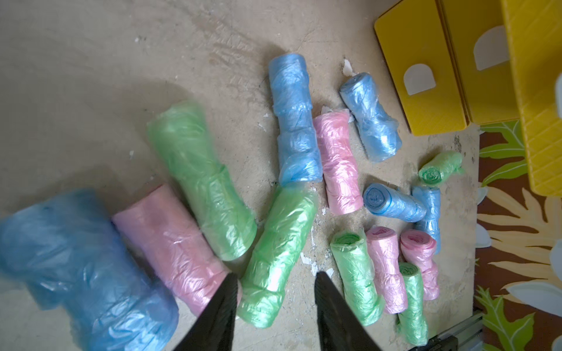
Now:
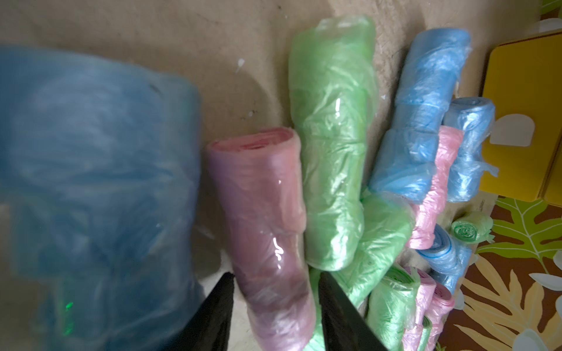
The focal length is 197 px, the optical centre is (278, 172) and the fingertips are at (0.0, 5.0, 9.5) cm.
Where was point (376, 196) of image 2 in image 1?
[281, 188]
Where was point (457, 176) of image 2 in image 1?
[375, 139]
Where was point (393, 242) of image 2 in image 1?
[294, 217]
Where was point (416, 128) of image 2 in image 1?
[290, 130]
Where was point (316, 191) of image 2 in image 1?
[199, 210]
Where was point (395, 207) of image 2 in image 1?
[293, 191]
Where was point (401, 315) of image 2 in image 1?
[360, 271]
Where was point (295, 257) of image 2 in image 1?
[199, 253]
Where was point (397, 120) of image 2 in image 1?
[280, 128]
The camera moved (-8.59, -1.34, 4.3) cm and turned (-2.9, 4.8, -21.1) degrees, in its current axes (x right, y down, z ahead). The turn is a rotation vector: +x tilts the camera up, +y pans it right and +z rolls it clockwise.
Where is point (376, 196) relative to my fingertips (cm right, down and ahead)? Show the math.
Same point in image 1: (281, 188)
Lens distortion: small
Corrected for the turn = (281, 188) rotated by (2.9, -4.8, 21.1) degrees = (261, 175)
Parallax in x = 261 - 376 = -115 px
Pixels from centre = 261 - 278 = -17 px
Depth = (focal length × move right - pixels from centre × move ahead) / parallax = (197 × (-8.59) - (-17) × 4.3) / (-115) = (-1692.23 - (-73.1)) / (-115) = -1619.13 / (-115) = 14.1 cm
Right of the camera = (x - centre x) × depth / focal length = (376 - 278) × 14.1 / 197 = 7.0 cm
Down from the camera = (y - centre y) × depth / focal length = (196 - 172) × 14.1 / 197 = 1.7 cm
Offset = (right, down, depth) - fingertips = (7.0, 1.7, 14.1) - (0.0, 5.0, 9.5) = (7.0, -3.3, 4.6) cm
If I closed now, would that point be between the fingertips? no
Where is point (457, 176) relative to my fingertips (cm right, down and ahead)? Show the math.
Same point in image 1: (375, 139)
Lens distortion: small
Corrected for the turn = (375, 139) rotated by (2.9, -4.8, 21.1) degrees = (363, 163)
Parallax in x = 363 - 457 = -94 px
Pixels from centre = 363 - 278 = 85 px
Depth = (focal length × move right - pixels from centre × move ahead) / parallax = (197 × (-8.59) - 85 × 4.3) / (-94) = (-1692.23 - 365.5) / (-94) = -2057.73 / (-94) = 21.9 cm
Right of the camera = (x - centre x) × depth / focal length = (457 - 278) × 21.9 / 197 = 19.9 cm
Down from the camera = (y - centre y) × depth / focal length = (176 - 172) × 21.9 / 197 = 0.4 cm
Offset = (right, down, depth) - fingertips = (19.9, 0.4, 21.9) - (0.0, 5.0, 9.5) = (19.9, -4.6, 12.4) cm
If I closed now, would that point be between the fingertips? no
